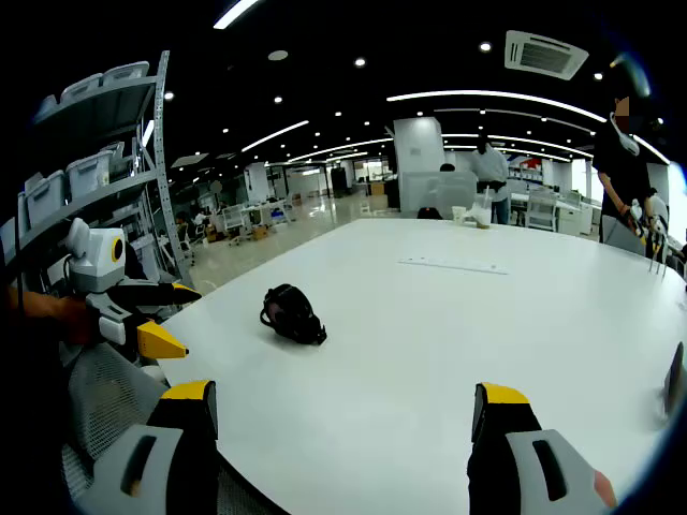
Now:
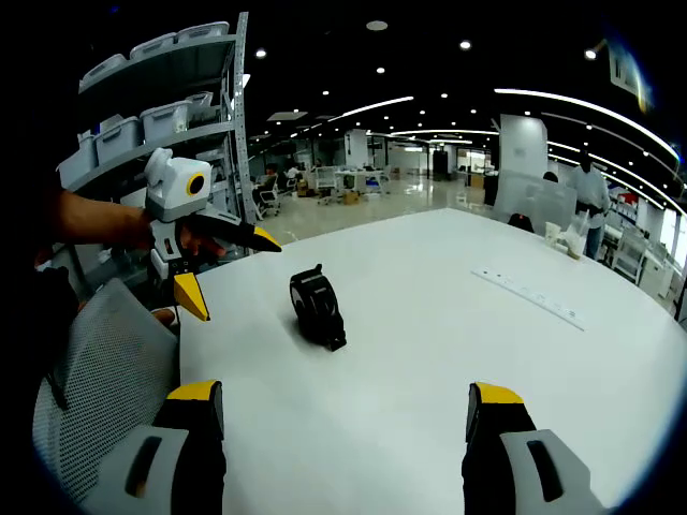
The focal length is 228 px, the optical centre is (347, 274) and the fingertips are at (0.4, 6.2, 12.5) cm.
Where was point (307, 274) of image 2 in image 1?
[280, 288]
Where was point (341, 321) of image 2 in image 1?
[318, 320]
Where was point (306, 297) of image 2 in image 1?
[286, 306]
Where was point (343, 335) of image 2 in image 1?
[323, 330]
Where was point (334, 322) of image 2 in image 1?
[313, 322]
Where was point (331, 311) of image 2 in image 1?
[309, 313]
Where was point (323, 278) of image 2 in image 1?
[294, 288]
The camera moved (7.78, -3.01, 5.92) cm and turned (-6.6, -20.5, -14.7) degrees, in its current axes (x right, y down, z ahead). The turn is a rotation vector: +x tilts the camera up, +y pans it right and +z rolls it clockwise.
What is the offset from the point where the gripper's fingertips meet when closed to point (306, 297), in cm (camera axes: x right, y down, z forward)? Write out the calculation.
Same point in image 1: (286, 306)
Lens distortion: small
With the camera's turn undone = (286, 306) rotated by (6.6, 20.5, 14.7) degrees = (366, 273)
Parallax in x = 366 - 306 = 60 px
Pixels from centre = 366 - 347 = 19 px
Depth = (focal length * move right - pixels from centre * move ahead) / parallax = (228 * 7.78 - 19 * 5.92) / 60 = (1773.84 - 112.48) / 60 = 1661.36 / 60 = 27.7 cm
Right of the camera = (x - centre x) * depth / focal length = (306 - 347) * 27.7 / 228 = -5.0 cm
Down from the camera = (y - centre y) * depth / focal length = (297 - 274) * 27.7 / 228 = 2.8 cm
From the fingertips = (right, down, depth) - fingertips = (-5.0, 2.8, 27.7) - (0.4, 6.2, 12.5) = (-5.4, -3.4, 15.2) cm
If I closed now, would that point be between the fingertips? no
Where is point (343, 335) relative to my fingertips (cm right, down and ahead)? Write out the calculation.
Same point in image 1: (323, 330)
Lens distortion: small
With the camera's turn undone = (323, 330) rotated by (6.6, 20.5, 14.7) degrees = (394, 306)
Parallax in x = 394 - 343 = 51 px
Pixels from centre = 394 - 347 = 47 px
Depth = (focal length * move right - pixels from centre * move ahead) / parallax = (228 * 7.78 - 47 * 5.92) / 51 = (1773.84 - 278.24) / 51 = 1495.6 / 51 = 29.3 cm
Right of the camera: about -0.5 cm
Down from the camera: about 8.1 cm
From the fingertips = (right, down, depth) - fingertips = (-0.5, 8.1, 29.3) - (0.4, 6.2, 12.5) = (-0.9, 1.9, 16.8) cm
If I closed now, would that point be between the fingertips? no
